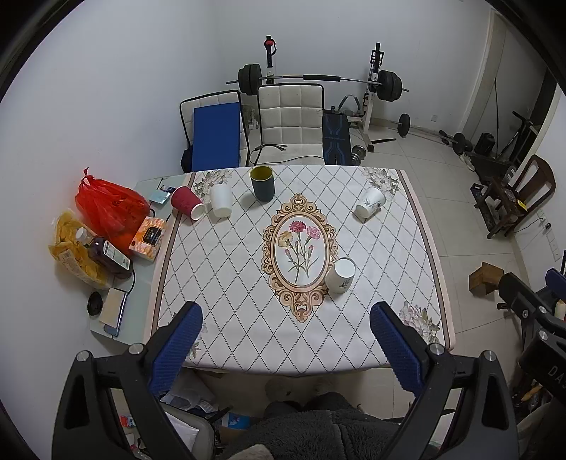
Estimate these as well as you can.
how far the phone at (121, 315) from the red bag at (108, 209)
36.8cm
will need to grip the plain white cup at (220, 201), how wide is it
7.9cm
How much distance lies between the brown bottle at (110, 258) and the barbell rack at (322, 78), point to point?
215.6cm
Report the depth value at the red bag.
56.5cm
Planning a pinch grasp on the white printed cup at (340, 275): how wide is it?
6.5cm
